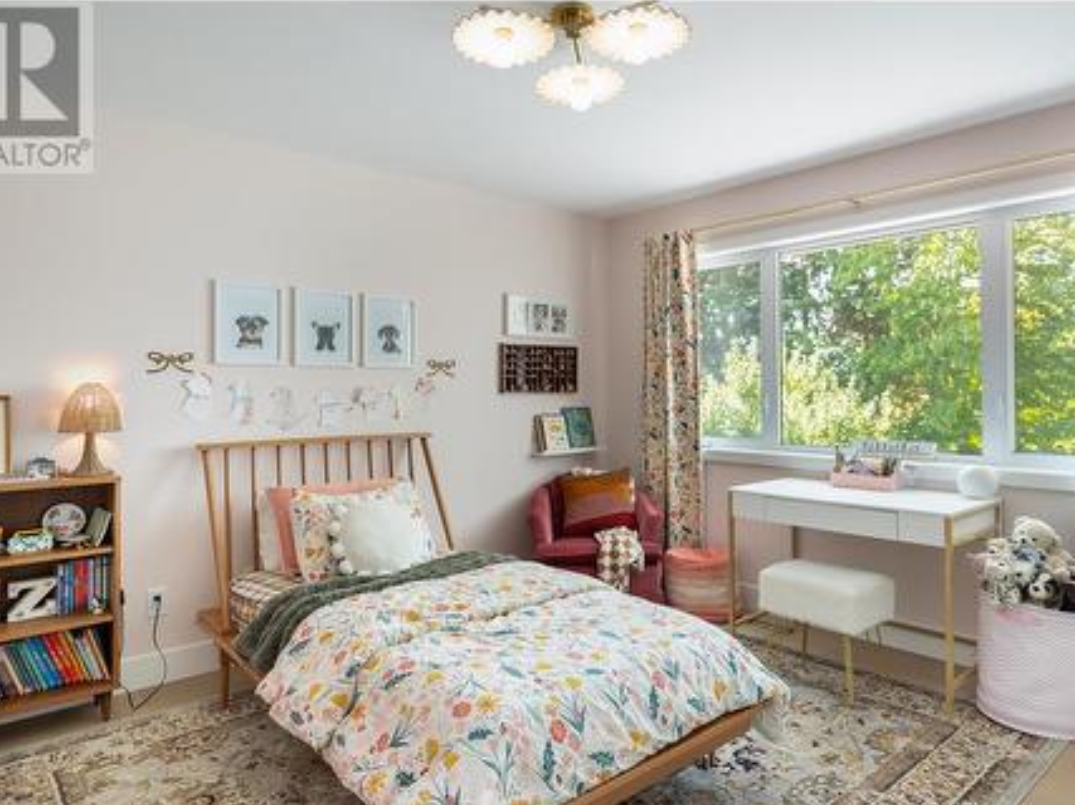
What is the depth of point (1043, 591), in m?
2.535
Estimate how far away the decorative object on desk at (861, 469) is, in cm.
332.4
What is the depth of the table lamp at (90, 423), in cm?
262.0
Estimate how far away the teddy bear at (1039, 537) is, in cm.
265.0
